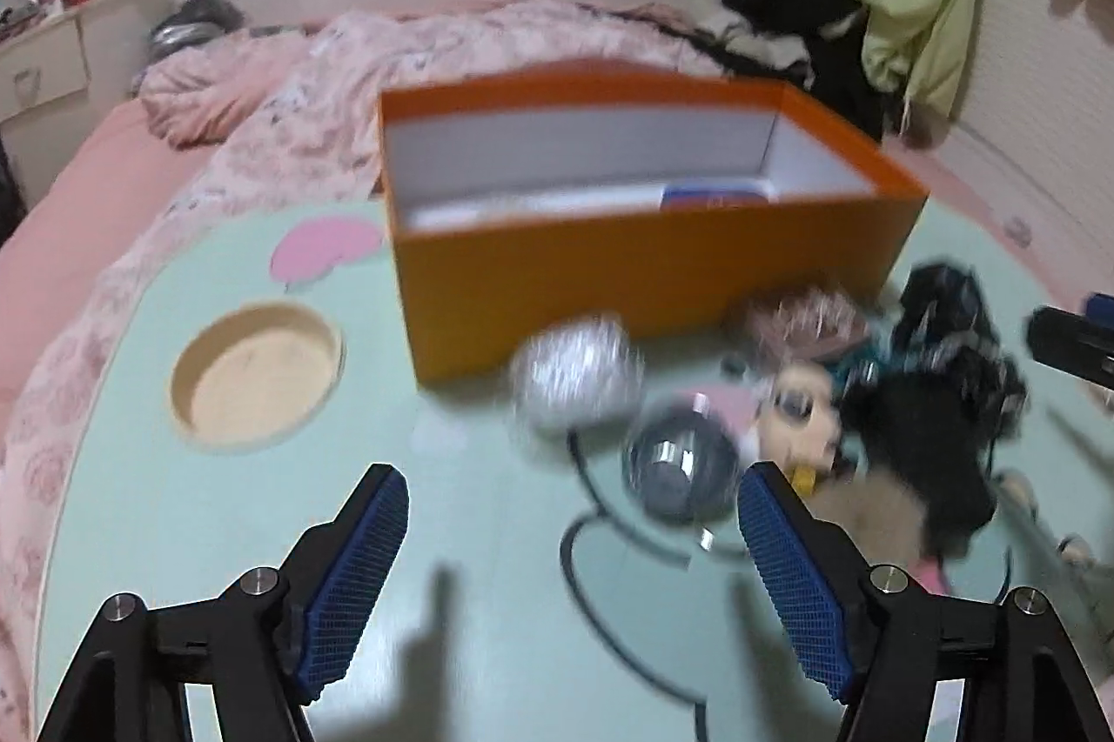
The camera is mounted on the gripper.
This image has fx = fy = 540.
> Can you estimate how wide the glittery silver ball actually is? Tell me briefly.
Something like 0.04 meters.
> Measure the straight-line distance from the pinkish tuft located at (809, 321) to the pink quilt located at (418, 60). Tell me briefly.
roughly 0.61 meters
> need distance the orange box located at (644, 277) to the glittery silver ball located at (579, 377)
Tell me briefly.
Somewhere around 0.05 meters.
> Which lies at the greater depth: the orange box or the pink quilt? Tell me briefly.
I think the pink quilt.
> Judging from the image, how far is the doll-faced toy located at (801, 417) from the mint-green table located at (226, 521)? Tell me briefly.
I get 0.19 meters.
